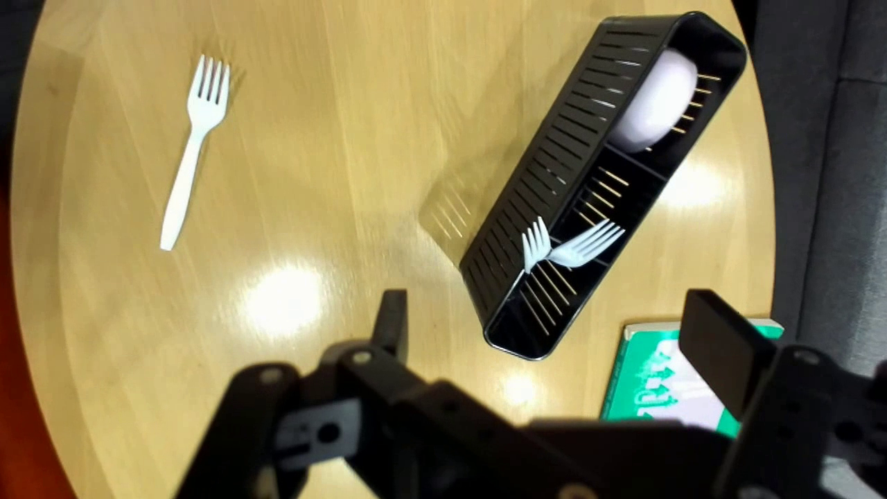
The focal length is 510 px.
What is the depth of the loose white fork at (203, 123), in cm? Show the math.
True size ~ 13.2 cm
Opposite edges: (182, 229), (216, 61)
Size in the image = sqrt((216 - 182)**2 + (229 - 61)**2) = 171 px
Distance = focal length * true size / size in the image = 510 * 13.2 / 171 = 39.4 cm
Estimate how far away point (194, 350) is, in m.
0.448
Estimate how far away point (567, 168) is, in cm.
36.5
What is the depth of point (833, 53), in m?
0.726
